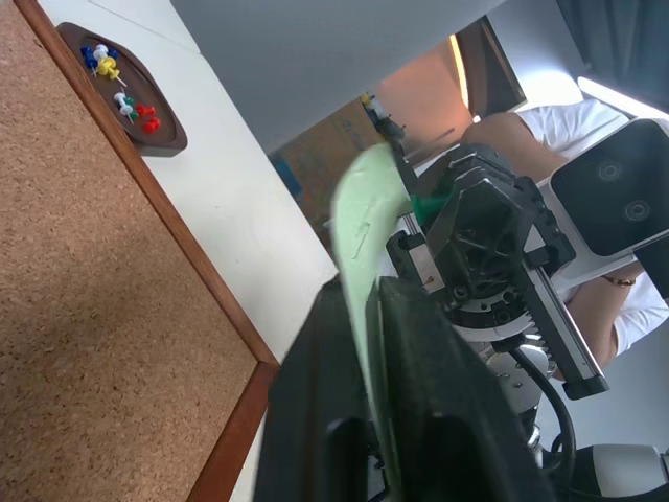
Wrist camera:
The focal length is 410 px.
depth of pixel [537, 191]
=> 15.3 cm
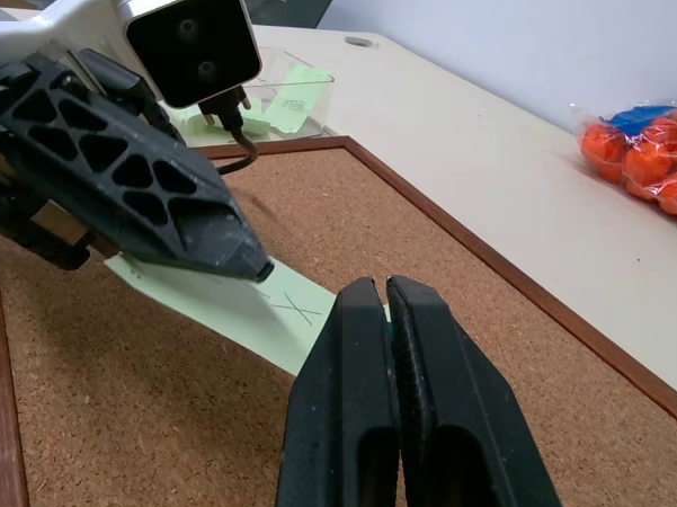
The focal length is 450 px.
depth of pixel [175, 429]
=> 16.0 cm
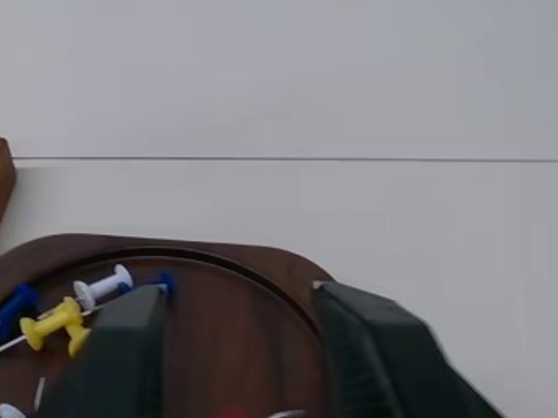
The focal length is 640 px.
depth of pixel [357, 154]
=> 22.5 cm
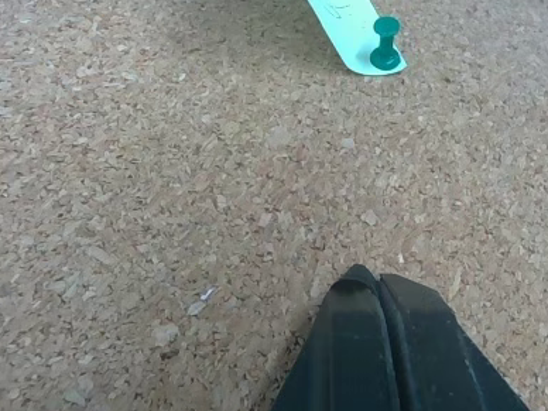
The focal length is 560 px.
depth of pixel [136, 96]
=> 12.7 cm
